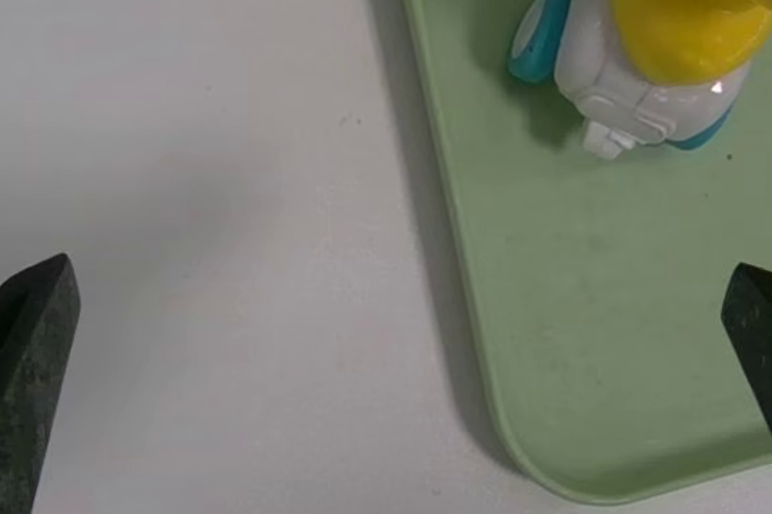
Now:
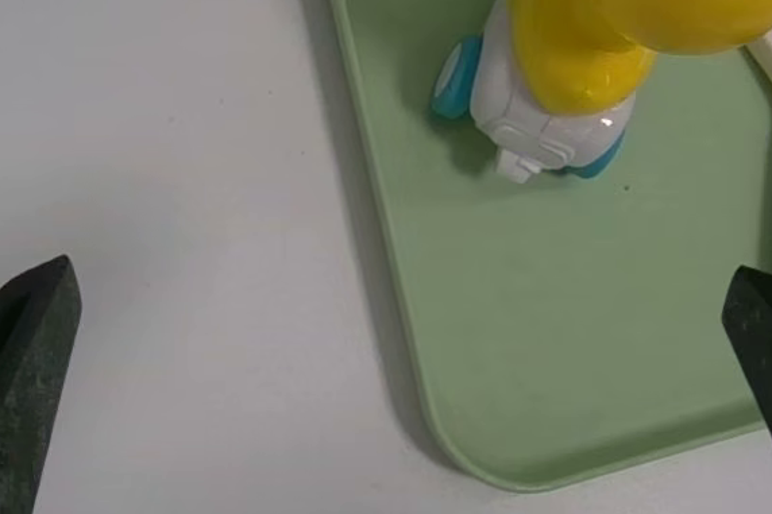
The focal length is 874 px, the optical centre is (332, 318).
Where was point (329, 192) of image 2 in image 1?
[388, 166]
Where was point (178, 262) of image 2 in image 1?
[218, 248]
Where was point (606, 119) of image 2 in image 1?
[716, 87]
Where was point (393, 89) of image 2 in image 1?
[463, 46]
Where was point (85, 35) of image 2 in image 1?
out of view
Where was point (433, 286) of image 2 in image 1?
[504, 274]
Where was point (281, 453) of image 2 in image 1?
[332, 459]
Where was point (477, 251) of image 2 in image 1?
[554, 233]
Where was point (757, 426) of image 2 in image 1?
out of view
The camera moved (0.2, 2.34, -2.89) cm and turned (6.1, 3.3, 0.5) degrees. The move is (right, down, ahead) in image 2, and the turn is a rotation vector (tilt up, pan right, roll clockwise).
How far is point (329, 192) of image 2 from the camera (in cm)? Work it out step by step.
Same point in image 1: (388, 166)
Lens distortion: small
With the camera's turn undone = (388, 166) rotated by (-6.1, -3.3, -0.5) degrees = (336, 260)
Disparity in y = 260 - 192 = 68 px
Pixels from centre = 260 - 318 = -58 px
Depth = (focal length · move down - pixels from centre · move ahead) / disparity = (874 · 2.34 - (-58) · (-2.89)) / 68 = (2045.16 - 167.62) / 68 = 1877.54 / 68 = 27.6 cm
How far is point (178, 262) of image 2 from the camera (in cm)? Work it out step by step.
Same point in image 1: (218, 248)
Lens distortion: small
With the camera's turn undone = (218, 248) rotated by (-6.1, -3.3, -0.5) degrees = (167, 342)
Disparity in y = 342 - 262 = 80 px
Pixels from centre = 342 - 318 = 24 px
Depth = (focal length · move down - pixels from centre · move ahead) / disparity = (874 · 2.34 - 24 · (-2.89)) / 80 = (2045.16 - (-69.36)) / 80 = 2114.52 / 80 = 26.4 cm
